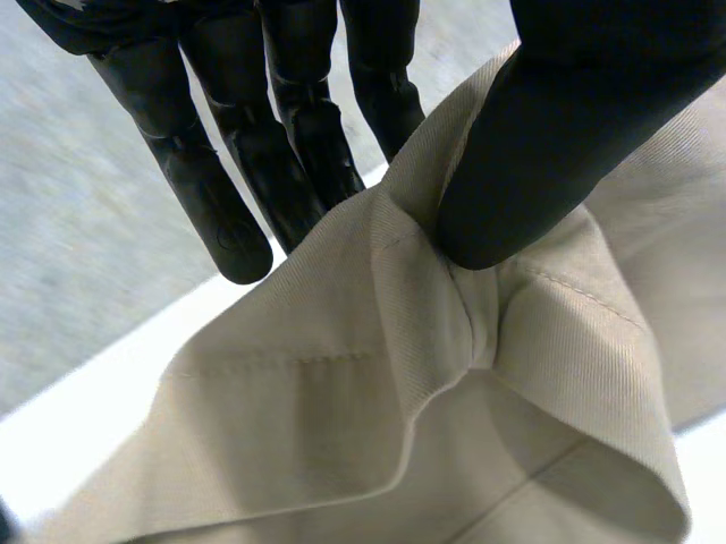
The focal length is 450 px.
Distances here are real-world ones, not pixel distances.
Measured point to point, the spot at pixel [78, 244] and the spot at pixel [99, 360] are 13.5 centimeters apart.
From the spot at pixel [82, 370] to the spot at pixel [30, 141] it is 25.3 centimeters.
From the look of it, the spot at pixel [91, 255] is 50.1 centimeters from the camera.
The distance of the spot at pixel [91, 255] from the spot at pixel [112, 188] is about 8.0 centimeters.
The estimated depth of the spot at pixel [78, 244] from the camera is 49.3 centimeters.
